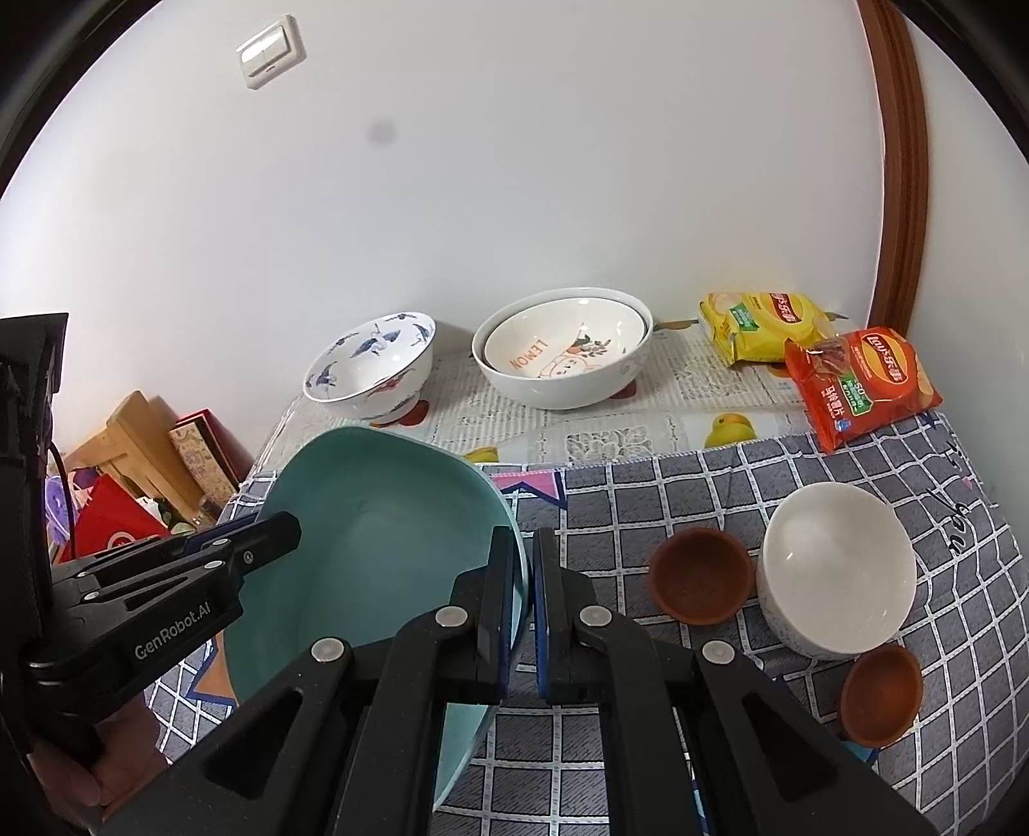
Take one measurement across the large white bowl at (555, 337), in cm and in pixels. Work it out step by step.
Actual span ≈ 18.1 cm
Edges: (484, 346), (646, 328)
Span in pixels = √((646 − 484)² + (346 − 328)²) = 163 px
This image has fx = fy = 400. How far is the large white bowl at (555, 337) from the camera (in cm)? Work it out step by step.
Depth = focal length × actual span ÷ span in pixels = 400 × 18.1 ÷ 163 = 44.4 cm
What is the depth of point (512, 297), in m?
0.498
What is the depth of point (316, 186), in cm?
38.9
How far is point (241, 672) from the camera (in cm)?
11.5
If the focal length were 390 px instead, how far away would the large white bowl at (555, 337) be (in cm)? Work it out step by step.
Depth = focal length × actual span ÷ span in pixels = 390 × 18.1 ÷ 163 = 43.3 cm
